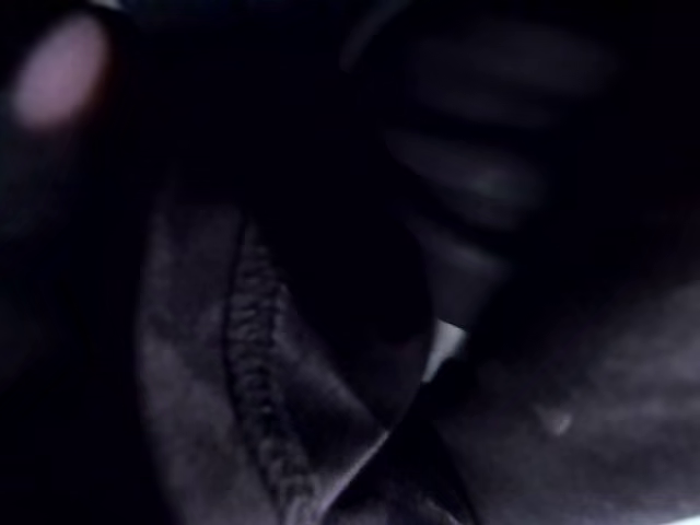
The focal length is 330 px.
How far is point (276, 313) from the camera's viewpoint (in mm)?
60

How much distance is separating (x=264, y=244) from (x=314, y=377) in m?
0.027

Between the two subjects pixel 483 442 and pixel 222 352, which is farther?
pixel 483 442

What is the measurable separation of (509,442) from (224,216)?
0.312 feet

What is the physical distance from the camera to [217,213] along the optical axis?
0.060 m

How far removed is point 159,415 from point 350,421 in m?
0.034

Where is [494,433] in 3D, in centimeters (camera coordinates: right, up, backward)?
(3.9, -4.6, -9.4)

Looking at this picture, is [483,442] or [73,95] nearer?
[73,95]

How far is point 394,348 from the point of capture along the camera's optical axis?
8.3 centimetres

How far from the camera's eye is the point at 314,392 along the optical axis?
2.47 inches

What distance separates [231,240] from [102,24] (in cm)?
4.7

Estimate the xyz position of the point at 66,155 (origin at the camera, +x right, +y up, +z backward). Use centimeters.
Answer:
(-5.0, 2.0, -5.6)

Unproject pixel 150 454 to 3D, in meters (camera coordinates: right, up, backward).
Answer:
(-0.030, -0.026, -0.047)

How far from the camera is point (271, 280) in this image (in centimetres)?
6.1

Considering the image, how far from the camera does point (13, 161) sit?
0.172ft

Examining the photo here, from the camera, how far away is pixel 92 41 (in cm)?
6.0

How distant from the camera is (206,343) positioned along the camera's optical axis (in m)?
0.054

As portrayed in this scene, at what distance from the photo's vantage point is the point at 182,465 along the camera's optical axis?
4.8cm

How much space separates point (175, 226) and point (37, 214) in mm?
20

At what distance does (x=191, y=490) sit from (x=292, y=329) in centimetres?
2.8

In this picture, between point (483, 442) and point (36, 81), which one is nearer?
point (36, 81)
